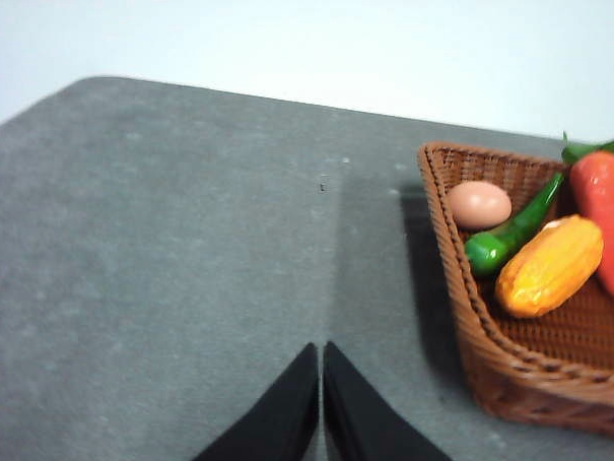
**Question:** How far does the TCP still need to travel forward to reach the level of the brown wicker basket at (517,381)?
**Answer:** about 2.8 inches

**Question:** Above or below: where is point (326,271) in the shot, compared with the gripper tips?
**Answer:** above

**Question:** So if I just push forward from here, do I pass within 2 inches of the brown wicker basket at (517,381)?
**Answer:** no

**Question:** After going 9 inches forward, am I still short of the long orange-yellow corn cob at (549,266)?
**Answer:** no

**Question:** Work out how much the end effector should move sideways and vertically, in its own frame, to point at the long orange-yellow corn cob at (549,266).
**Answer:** right: 6.0 inches, down: 2.0 inches

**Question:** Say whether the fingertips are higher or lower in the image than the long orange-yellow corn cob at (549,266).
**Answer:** lower

